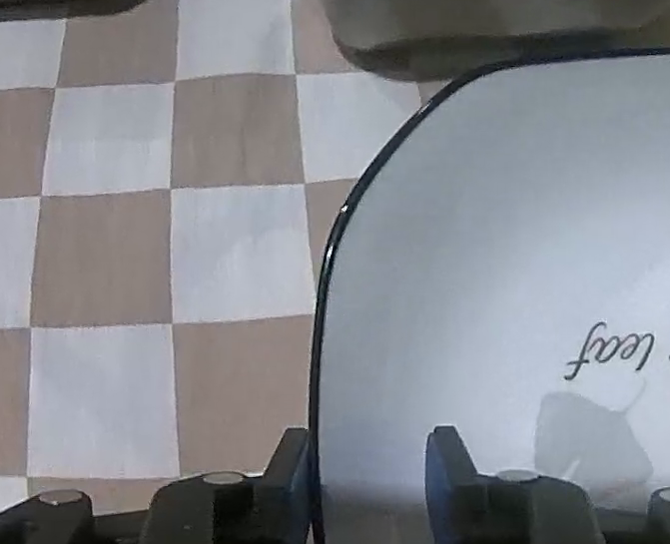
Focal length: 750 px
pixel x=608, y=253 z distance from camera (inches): 7
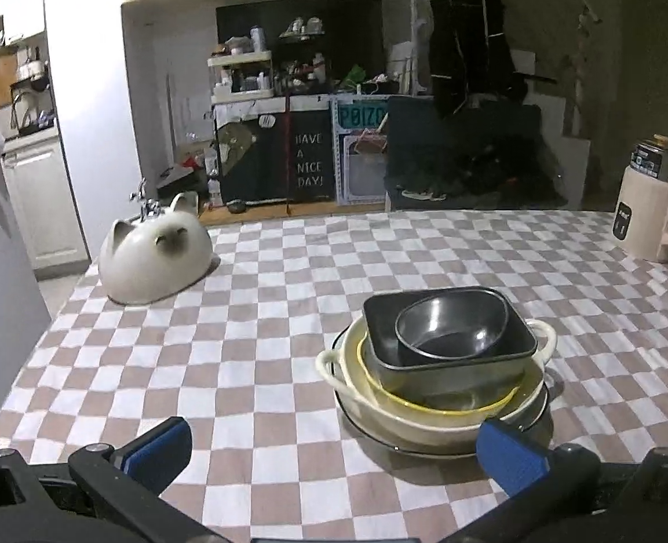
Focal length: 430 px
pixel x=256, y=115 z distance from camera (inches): 85
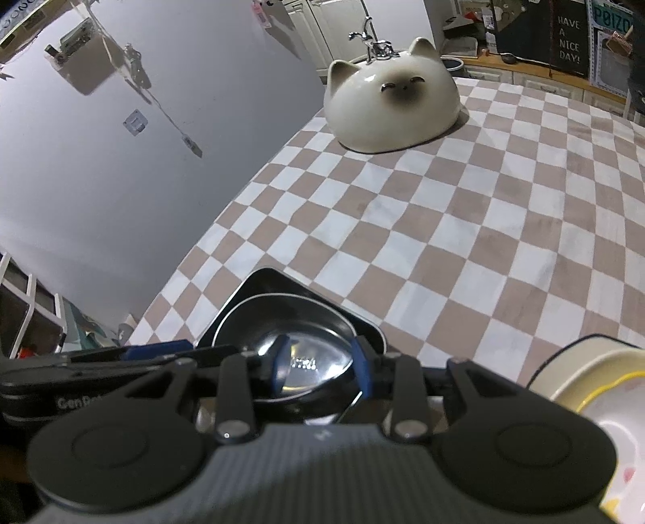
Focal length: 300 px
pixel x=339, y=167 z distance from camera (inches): 14
